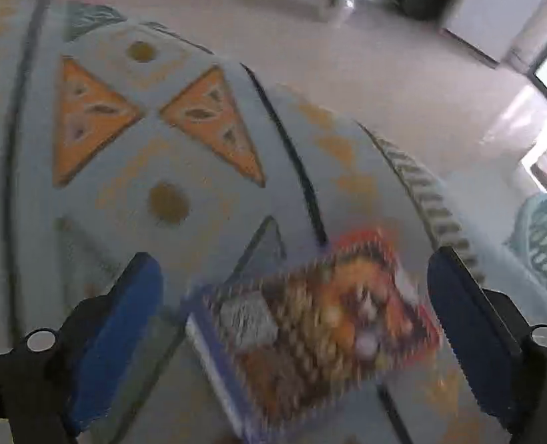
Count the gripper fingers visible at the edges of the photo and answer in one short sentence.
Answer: There are two gripper fingers visible.
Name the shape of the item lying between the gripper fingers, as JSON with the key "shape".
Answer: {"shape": "rectangular"}
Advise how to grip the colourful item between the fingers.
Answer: Gently, by its opposite edges
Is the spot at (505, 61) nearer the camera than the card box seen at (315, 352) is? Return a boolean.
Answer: false
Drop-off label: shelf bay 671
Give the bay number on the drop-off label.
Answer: Bay 671
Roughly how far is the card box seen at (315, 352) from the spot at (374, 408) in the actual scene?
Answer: ~3.9 cm
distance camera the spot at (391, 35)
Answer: ~191.2 cm
